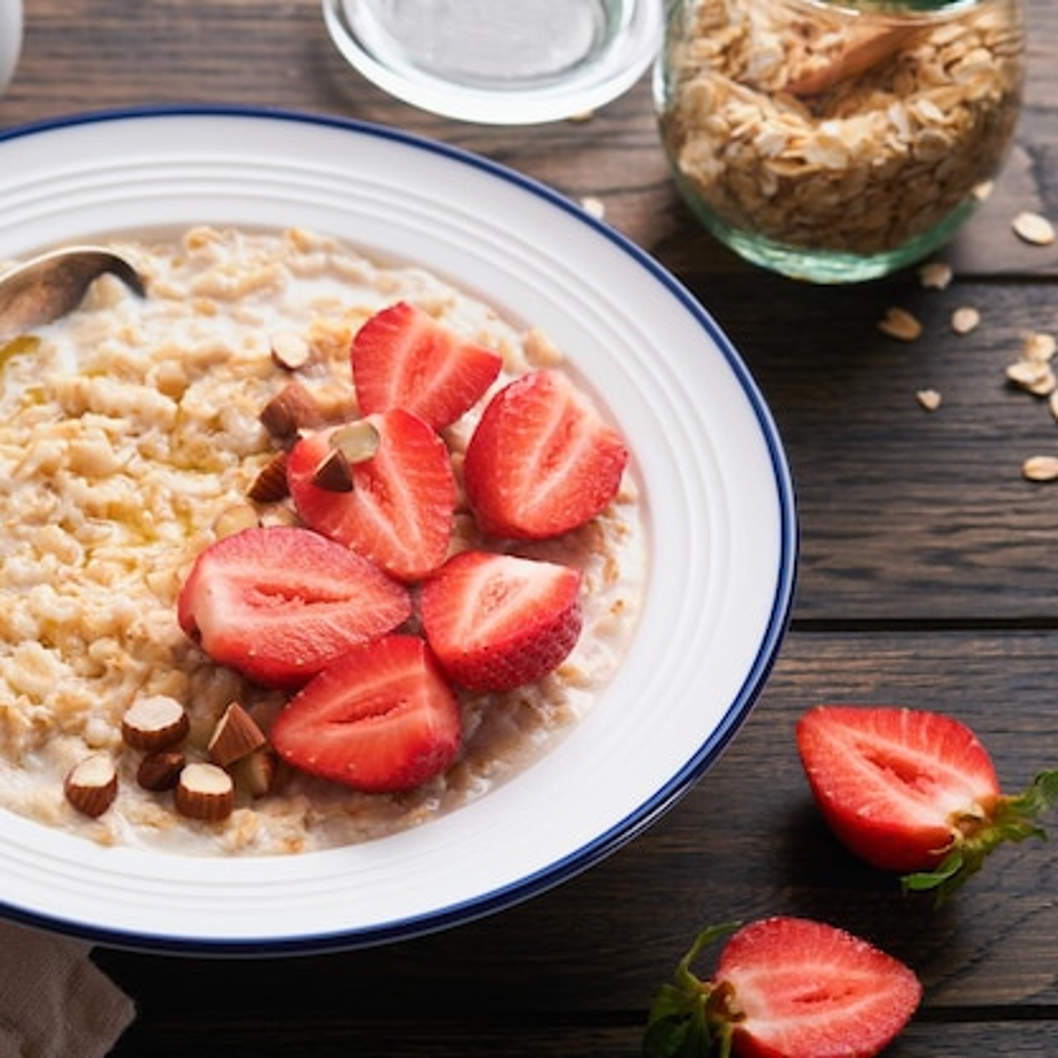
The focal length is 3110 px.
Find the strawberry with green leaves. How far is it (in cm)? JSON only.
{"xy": [914, 792], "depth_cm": 64.0}
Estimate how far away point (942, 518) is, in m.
0.720
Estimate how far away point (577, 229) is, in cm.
71.6
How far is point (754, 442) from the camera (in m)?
0.672
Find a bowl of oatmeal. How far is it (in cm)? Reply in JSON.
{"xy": [178, 485], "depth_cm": 66.4}
